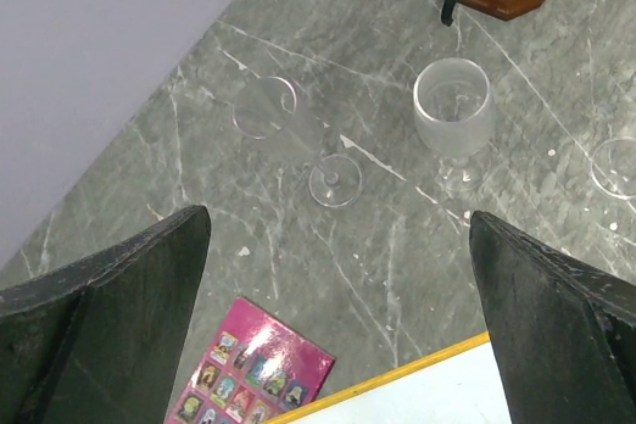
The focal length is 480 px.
How long is a straight line from the fingertips to the pink booklet at <258, 372>?
A. 1.141 m
B. 1.868 m
C. 0.697 m
D. 0.426 m
Answer: D
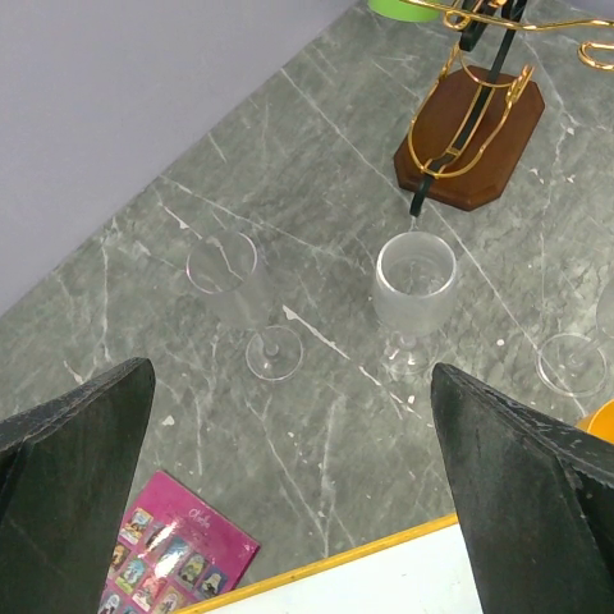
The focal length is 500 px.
How long is a straight line from the fingertips to the pink booklet at <182, 555>?
A. 0.213 m
B. 0.800 m
C. 0.413 m
D. 0.110 m
Answer: C
